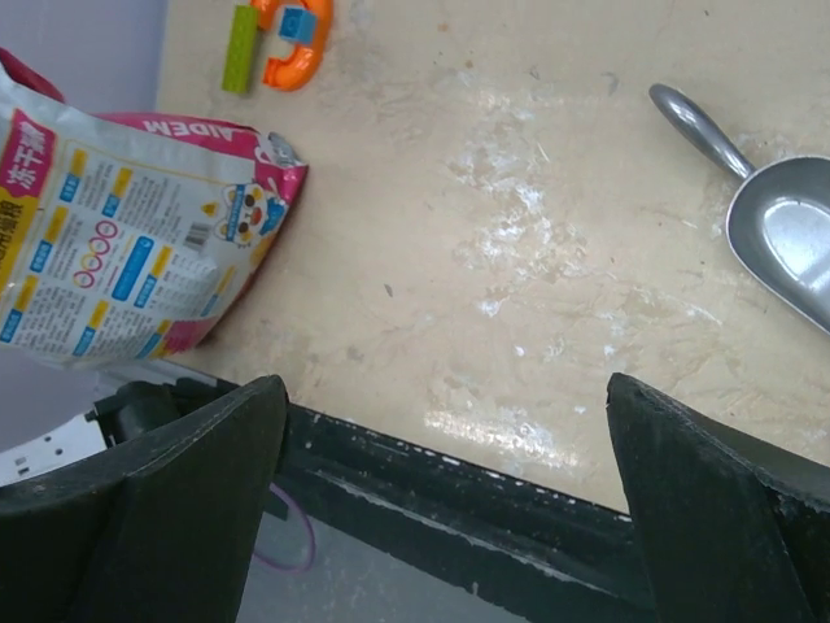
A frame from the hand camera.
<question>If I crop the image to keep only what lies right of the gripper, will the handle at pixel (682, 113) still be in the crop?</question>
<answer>yes</answer>
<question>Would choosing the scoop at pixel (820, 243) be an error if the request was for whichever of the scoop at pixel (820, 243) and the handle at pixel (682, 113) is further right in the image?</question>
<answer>no</answer>
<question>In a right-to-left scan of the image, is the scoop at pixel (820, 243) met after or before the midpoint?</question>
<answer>before</answer>
